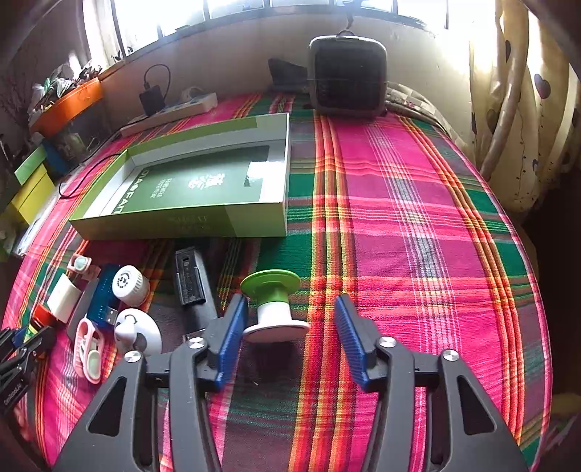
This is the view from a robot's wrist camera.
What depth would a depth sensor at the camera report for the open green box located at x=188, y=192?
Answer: 20.6 centimetres
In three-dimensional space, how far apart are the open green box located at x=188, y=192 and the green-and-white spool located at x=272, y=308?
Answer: 16.2 centimetres
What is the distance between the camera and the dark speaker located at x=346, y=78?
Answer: 24.4 centimetres
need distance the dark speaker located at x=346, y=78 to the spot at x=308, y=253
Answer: 26.5 centimetres
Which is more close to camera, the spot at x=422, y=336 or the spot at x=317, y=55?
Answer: the spot at x=422, y=336
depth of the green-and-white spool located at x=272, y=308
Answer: 10.2 centimetres
